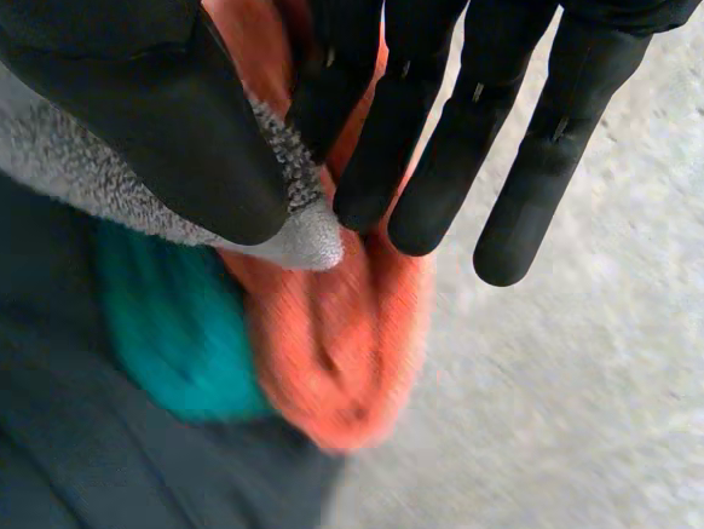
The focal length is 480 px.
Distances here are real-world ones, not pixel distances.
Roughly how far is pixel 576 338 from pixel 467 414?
20.2cm

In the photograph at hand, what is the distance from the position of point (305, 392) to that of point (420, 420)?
63.4cm

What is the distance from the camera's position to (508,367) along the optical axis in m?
0.701

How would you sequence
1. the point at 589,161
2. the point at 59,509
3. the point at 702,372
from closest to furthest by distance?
the point at 59,509
the point at 589,161
the point at 702,372

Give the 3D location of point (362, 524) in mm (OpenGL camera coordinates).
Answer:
(19, -478, -865)

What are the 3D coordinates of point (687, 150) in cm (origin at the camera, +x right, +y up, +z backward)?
(39.9, 13.5, -56.0)

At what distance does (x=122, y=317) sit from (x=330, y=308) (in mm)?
74

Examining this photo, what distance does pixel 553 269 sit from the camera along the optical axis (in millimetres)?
633

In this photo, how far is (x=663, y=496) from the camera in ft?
2.573

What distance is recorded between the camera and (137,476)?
0.150 metres

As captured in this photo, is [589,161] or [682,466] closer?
[589,161]

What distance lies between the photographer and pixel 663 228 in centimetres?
60.1

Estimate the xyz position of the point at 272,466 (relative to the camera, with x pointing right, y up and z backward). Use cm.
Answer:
(-3.2, -8.1, -19.0)

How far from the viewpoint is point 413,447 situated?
77.8 centimetres

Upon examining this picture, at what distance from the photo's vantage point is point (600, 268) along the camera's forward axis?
0.628 metres

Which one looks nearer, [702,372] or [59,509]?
[59,509]

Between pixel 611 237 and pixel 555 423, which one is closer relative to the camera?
pixel 611 237

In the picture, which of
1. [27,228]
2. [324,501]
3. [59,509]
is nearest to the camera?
[59,509]

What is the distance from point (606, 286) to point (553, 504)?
16.54 inches

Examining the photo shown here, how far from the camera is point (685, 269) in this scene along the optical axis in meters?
0.620

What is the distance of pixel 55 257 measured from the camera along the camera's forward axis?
0.539ft

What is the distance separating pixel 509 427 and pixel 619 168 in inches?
16.48

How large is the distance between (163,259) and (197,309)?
23 mm
